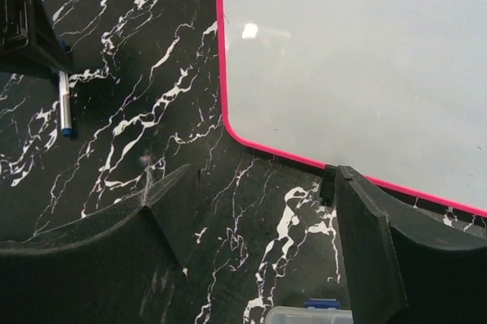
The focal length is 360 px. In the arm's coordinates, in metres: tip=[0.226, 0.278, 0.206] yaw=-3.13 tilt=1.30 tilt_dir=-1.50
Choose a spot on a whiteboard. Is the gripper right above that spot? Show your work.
Whiteboard: at (426, 46)
Going straight down, the gripper lands at: (317, 235)
Gap right in the image ~ 0.091 m
Gap up in the image ~ 0.098 m
Image right, in the arm's axes = (cos(yaw), sin(yaw)) = (cos(-3.13), sin(-3.13)) = (-1.000, -0.012)
Image up, in the arm's axes = (-sin(yaw), cos(yaw)) = (0.012, -1.000)
Move = gap right * image right + gap up * image up = 0.091 * (-1.000, -0.012) + 0.098 * (0.012, -1.000) = (-0.090, -0.099) m
Goal = tip + move = (0.226, 0.278) + (-0.090, -0.099) = (0.136, 0.179) m
Length of the move = sqrt((-0.090)**2 + (-0.099)**2) = 0.134 m
Lined up (within 0.02 m)? 0.134 >= 0.02, so no
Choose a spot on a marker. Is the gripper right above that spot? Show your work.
Marker: at (64, 86)
Going straight down, the gripper lands at: (317, 235)
Gap right in the image ~ -0.295 m
Gap up in the image ~ 0.182 m
Image right, in the arm's axes = (cos(yaw), sin(yaw)) = (cos(-3.13), sin(-3.13)) = (-1.000, -0.012)
Image up, in the arm's axes = (-sin(yaw), cos(yaw)) = (0.012, -1.000)
Move = gap right * image right + gap up * image up = -0.295 * (-1.000, -0.012) + 0.182 * (0.012, -1.000) = (0.297, -0.178) m
Goal = tip + move = (0.226, 0.278) + (0.297, -0.178) = (0.523, 0.100) m
Length of the move = sqrt(0.297**2 + (-0.178)**2) = 0.346 m
Lined up (within 0.02 m)? 0.346 >= 0.02, so no
